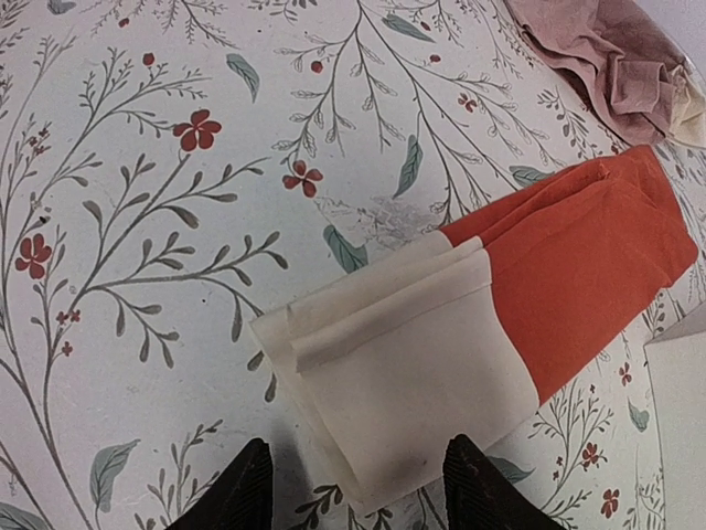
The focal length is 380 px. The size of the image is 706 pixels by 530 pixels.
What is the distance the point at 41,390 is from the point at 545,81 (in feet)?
1.03

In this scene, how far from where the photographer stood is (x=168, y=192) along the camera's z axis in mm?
120

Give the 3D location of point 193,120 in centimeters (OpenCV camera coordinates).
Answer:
(-6.3, -5.5, 13.1)

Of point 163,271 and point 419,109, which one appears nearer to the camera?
point 163,271

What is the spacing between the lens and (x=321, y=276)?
12.7cm

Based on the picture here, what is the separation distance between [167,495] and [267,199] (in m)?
0.10

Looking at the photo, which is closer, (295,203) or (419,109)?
(295,203)

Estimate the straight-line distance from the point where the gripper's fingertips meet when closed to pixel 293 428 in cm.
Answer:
2.5

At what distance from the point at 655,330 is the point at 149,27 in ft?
1.07

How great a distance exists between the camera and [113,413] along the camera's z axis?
0.304 feet

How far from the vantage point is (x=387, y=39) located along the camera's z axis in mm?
179

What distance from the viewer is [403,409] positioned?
4.21 inches

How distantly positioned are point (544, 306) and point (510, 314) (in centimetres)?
1.8

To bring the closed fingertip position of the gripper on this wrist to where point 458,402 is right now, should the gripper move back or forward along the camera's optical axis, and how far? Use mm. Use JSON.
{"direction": "forward", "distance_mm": 19}

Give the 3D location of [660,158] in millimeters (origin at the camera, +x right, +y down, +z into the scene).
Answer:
(273, -93, 250)

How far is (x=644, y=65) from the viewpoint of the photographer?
212 millimetres

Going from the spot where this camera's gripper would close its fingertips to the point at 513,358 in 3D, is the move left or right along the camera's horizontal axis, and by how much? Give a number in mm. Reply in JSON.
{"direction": "right", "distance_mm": 55}

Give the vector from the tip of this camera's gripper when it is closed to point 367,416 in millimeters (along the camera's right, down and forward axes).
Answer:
(3, -7, 10)

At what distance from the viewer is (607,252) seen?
6.02 inches

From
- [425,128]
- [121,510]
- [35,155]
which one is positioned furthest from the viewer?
[425,128]

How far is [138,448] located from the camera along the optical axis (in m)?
0.09

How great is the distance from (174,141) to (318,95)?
2.52 inches

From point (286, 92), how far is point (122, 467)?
0.504ft

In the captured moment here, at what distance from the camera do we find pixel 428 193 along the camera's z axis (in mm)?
151

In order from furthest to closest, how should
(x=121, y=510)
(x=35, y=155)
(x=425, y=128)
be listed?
(x=425, y=128)
(x=35, y=155)
(x=121, y=510)

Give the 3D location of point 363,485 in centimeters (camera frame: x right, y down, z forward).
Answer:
(0.3, 6.3, 9.4)

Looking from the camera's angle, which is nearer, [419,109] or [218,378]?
[218,378]
